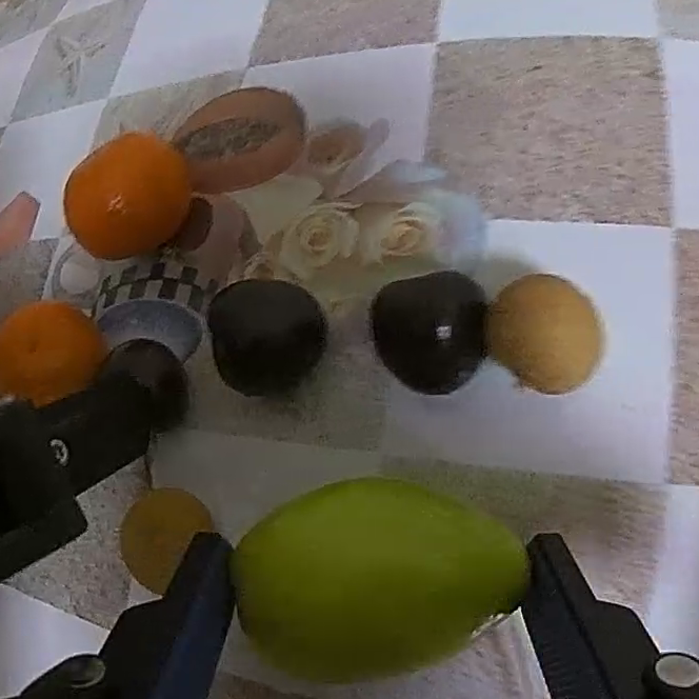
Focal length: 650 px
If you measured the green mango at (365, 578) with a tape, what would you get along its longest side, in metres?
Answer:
Roughly 0.049 m.
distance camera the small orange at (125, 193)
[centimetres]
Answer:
About 16.6 cm from the camera.
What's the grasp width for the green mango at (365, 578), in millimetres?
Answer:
Roughly 34 mm.
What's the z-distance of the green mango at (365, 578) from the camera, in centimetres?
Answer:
Somewhere near 9.9 cm.
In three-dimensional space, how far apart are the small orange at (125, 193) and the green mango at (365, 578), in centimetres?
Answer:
Close to 12.7 cm.
